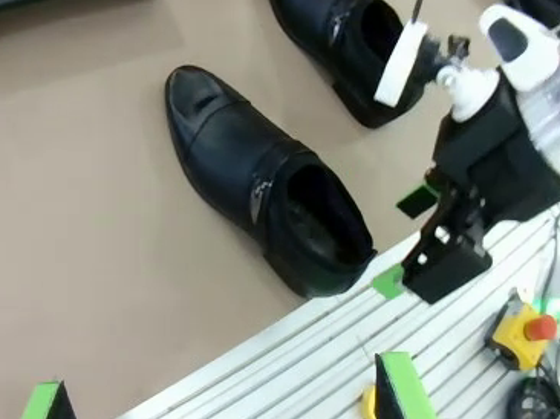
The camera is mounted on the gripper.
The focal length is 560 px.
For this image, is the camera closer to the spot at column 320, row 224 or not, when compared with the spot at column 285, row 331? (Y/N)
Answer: Y.
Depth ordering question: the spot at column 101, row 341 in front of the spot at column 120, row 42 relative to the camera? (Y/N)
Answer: Y.
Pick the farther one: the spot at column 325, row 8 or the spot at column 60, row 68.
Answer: The spot at column 325, row 8.
